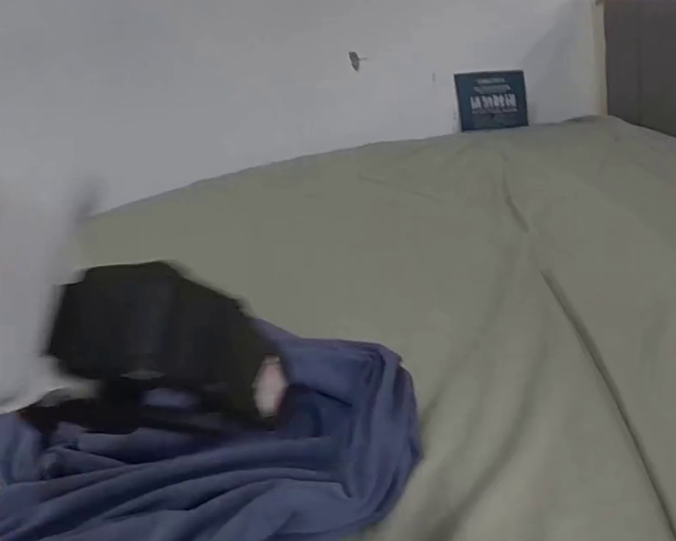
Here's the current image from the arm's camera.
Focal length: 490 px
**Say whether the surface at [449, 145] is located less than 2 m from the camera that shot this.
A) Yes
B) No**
A) Yes

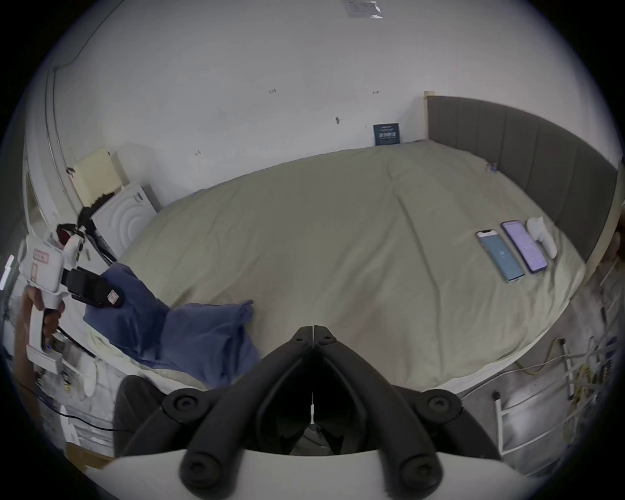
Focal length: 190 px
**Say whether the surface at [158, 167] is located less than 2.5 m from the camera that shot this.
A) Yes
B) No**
A) Yes

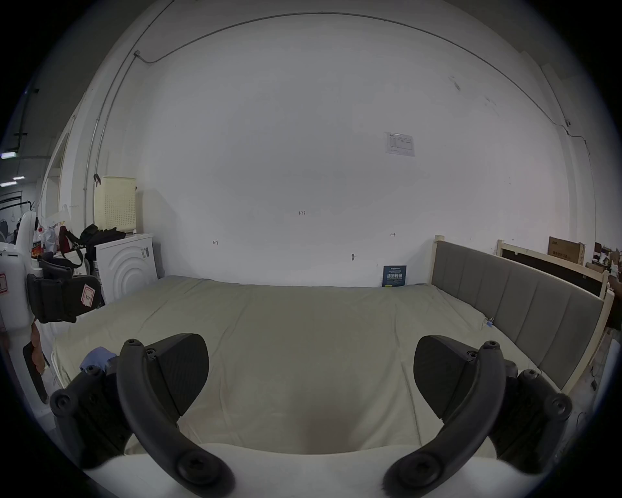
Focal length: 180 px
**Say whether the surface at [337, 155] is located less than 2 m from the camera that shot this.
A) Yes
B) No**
A) Yes

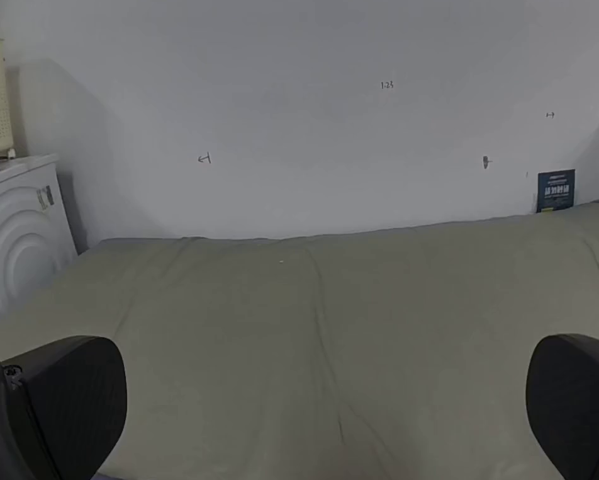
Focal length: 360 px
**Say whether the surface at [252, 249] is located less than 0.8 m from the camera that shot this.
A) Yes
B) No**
B) No

